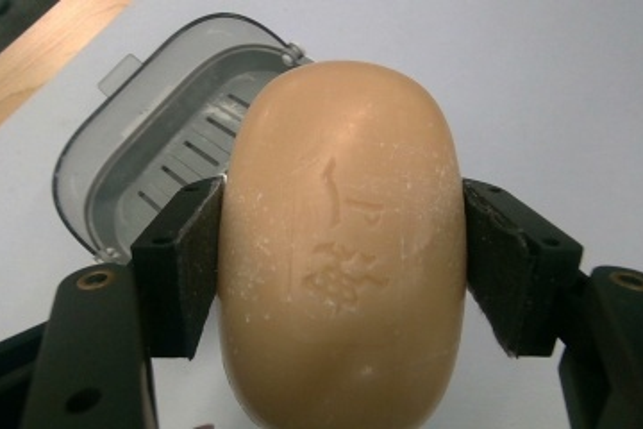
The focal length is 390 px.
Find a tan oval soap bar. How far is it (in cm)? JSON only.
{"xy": [343, 252], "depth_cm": 8.1}
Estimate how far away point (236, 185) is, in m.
0.094
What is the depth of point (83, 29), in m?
0.268
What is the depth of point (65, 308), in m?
0.065
